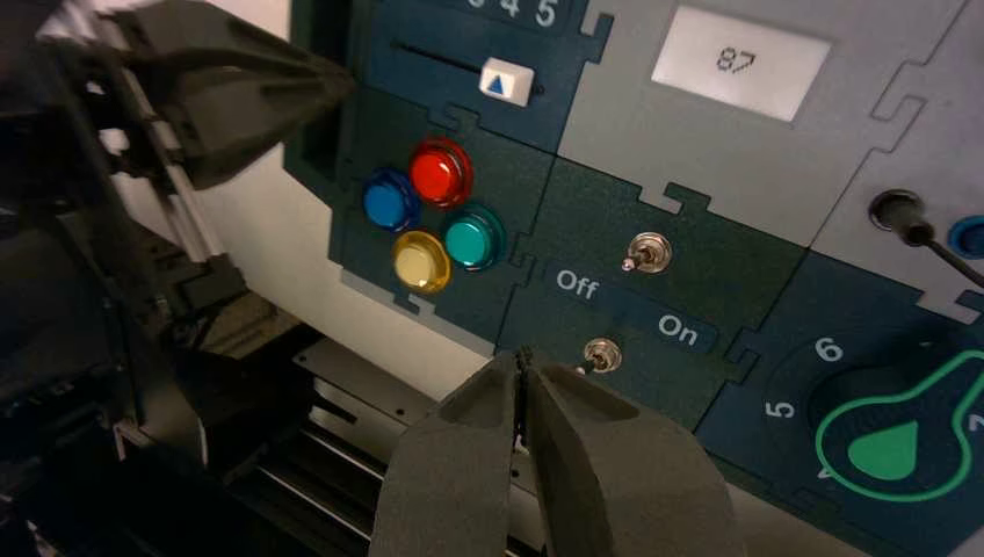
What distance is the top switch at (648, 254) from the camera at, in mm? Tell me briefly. The camera sees the top switch at (648, 254) at a depth of 203 mm.
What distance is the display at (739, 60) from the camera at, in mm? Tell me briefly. The camera sees the display at (739, 60) at a depth of 168 mm.
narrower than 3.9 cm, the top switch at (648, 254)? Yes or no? Yes.
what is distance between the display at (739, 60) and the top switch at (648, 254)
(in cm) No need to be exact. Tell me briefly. Going straight from the display at (739, 60) to the top switch at (648, 254) covers 8 cm.
